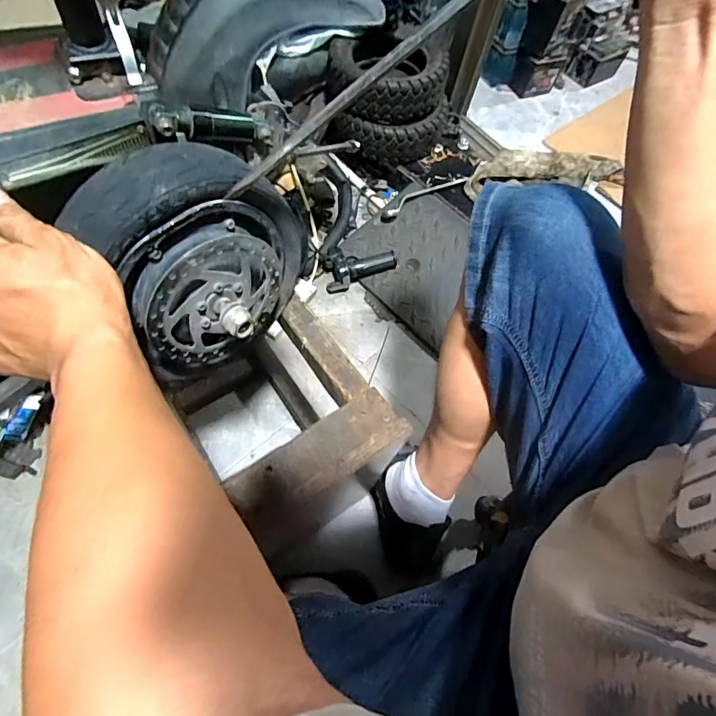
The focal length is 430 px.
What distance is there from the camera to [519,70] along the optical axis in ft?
3.786

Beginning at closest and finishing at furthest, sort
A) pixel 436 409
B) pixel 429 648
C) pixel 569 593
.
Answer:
pixel 569 593
pixel 429 648
pixel 436 409

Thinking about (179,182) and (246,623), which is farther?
(179,182)

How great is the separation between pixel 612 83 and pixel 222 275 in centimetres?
144.3

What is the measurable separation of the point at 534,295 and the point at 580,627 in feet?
0.864

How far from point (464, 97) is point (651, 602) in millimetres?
1197

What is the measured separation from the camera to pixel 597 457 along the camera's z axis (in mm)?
384

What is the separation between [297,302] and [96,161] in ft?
0.775

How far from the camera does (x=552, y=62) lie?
1.142 meters

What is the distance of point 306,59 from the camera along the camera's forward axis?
0.916 meters

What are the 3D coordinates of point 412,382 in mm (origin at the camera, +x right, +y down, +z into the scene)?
(106, 47, 827)

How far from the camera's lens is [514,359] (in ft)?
1.344

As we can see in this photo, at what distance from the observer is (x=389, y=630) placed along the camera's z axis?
266 mm

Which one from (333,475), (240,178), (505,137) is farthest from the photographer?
(505,137)

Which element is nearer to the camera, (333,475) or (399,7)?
(333,475)

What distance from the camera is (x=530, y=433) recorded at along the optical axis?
41.0 cm

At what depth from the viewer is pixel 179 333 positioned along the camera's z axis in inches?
16.07

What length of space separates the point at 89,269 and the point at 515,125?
3.819 feet

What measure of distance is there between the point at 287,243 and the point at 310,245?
18.34 inches

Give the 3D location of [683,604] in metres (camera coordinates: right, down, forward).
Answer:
(0.161, 0.122, 0.212)

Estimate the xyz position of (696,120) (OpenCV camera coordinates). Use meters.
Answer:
(0.213, -0.149, 0.270)

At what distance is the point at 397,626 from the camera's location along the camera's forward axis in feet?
0.890

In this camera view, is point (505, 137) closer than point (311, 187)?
No
